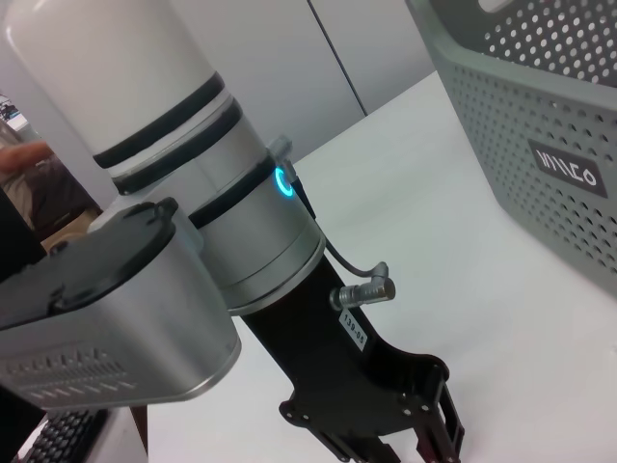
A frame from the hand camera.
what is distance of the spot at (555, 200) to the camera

Approximately 0.335 meters.

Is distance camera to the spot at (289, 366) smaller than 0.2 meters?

No

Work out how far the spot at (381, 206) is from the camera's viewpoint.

0.566 meters.

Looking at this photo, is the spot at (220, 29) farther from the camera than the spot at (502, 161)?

Yes

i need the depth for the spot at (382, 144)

Looks like 0.674 meters.

